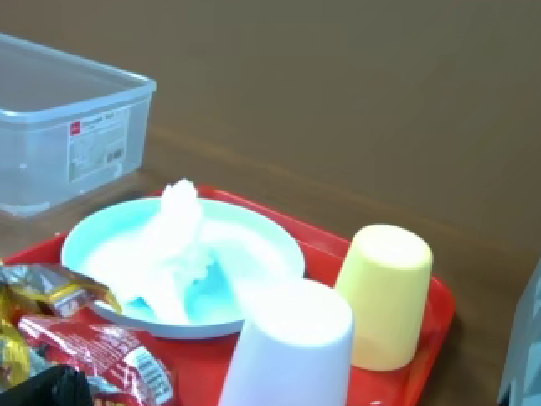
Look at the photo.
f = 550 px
Prompt: Along the viewing direction, how far away is point 173,373?
Response: Around 33.8 cm.

Prompt: Please give distance of point 7,76 from point 386,188.
Response: Around 45.6 cm.

Prompt: Which is the more distant of point 386,188 and point 96,202?
Response: Point 386,188.

Prompt: What's the distance to point 183,284 from the camera position?
Response: Around 43.0 cm.

